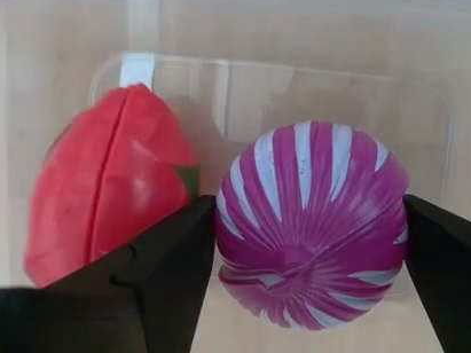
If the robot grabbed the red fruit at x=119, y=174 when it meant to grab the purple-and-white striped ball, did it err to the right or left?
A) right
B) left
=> B) left
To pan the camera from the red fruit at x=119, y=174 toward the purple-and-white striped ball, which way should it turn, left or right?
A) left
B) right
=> B) right
